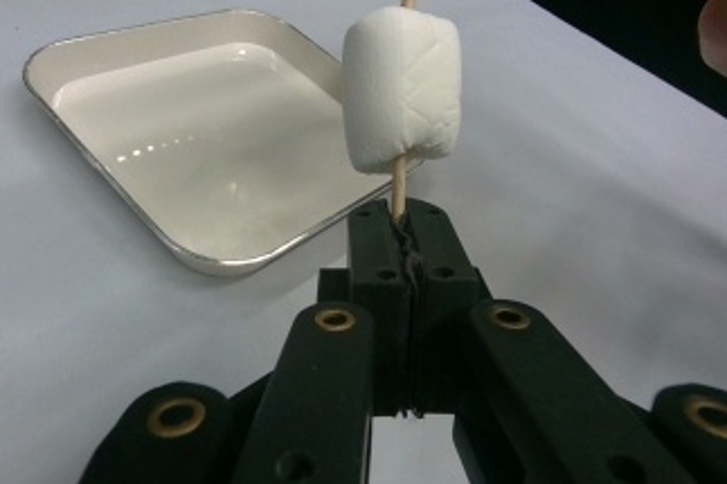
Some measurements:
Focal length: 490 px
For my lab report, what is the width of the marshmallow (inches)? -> about 1.0 in
